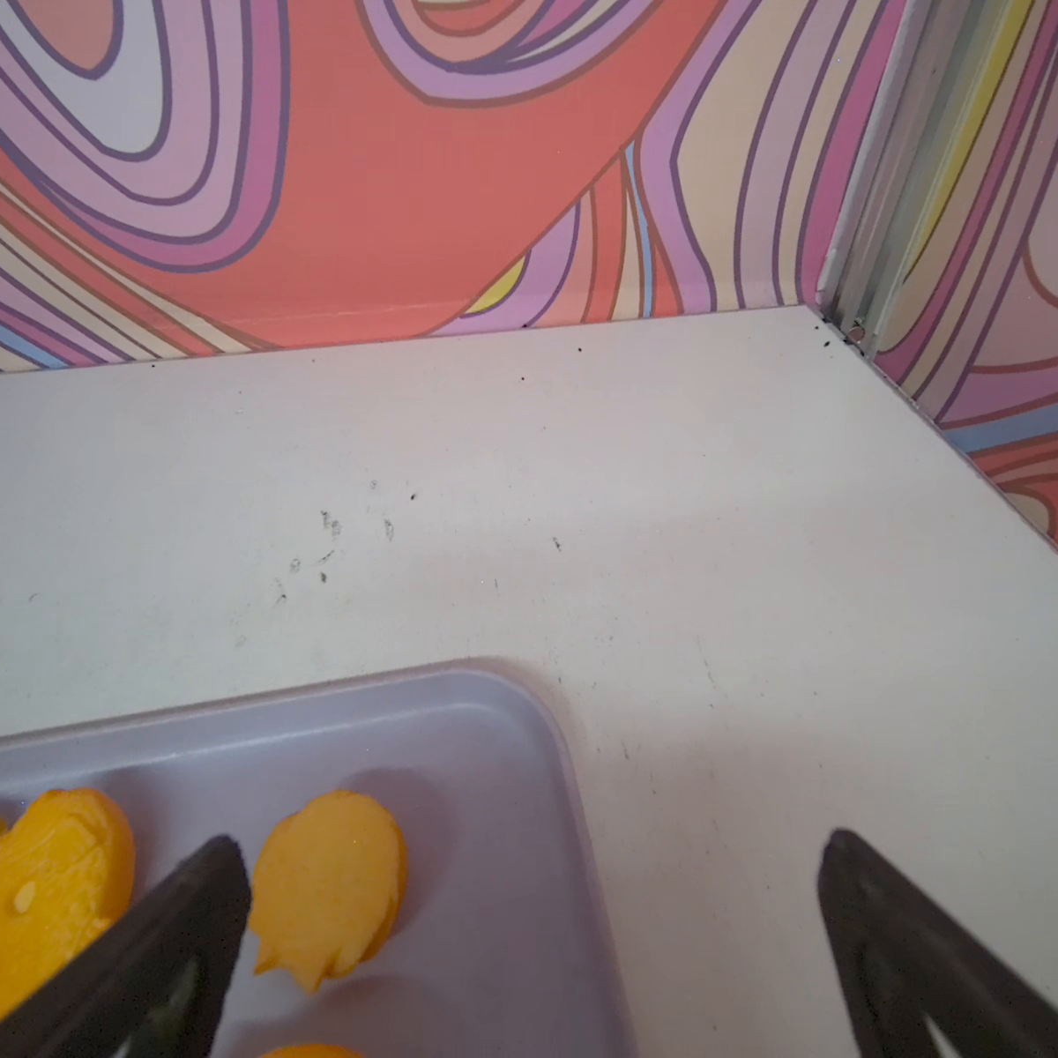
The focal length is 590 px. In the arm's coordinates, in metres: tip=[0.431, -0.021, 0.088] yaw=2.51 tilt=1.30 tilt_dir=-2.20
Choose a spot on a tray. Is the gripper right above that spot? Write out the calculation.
Tray: pixel (490, 975)
Spot straight below the gripper: (540, 999)
Gap right in the image: about -0.013 m
Gap up in the image: about 0.006 m
Image right, in the arm's axes = (cos(yaw), sin(yaw)) = (cos(2.51), sin(2.51)) = (-0.807, 0.590)
Image up, in the arm's axes = (-sin(yaw), cos(yaw)) = (-0.590, -0.807)
Move = gap right * image right + gap up * image up = -0.013 * (-0.807, 0.590) + 0.006 * (-0.590, -0.807) = (0.007, -0.013) m
New position = tip + move = (0.431, -0.021) + (0.007, -0.013) = (0.438, -0.034) m
Length of the move = sqrt(0.007^2 + (-0.013)^2) = 0.015 m
Lined up (within 0.02 m)? 0.015 < 0.02, so yes
